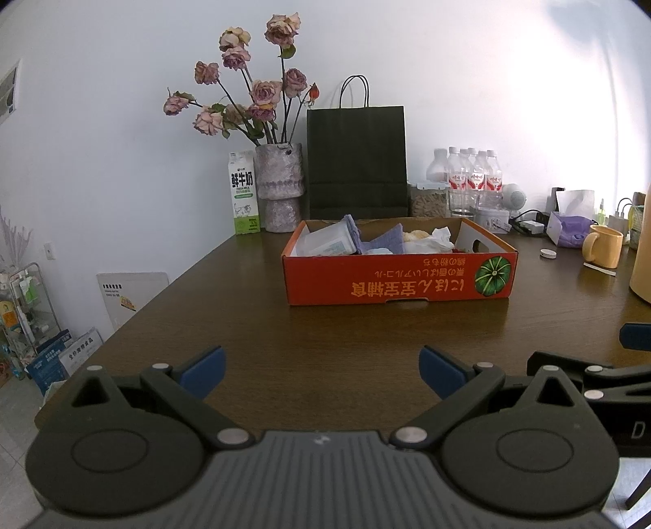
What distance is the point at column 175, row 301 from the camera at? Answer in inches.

18

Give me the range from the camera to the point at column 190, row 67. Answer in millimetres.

760

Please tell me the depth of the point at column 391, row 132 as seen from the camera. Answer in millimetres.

692

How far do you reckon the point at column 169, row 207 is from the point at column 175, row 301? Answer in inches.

25

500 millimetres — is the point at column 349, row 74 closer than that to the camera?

no

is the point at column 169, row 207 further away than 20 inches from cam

yes

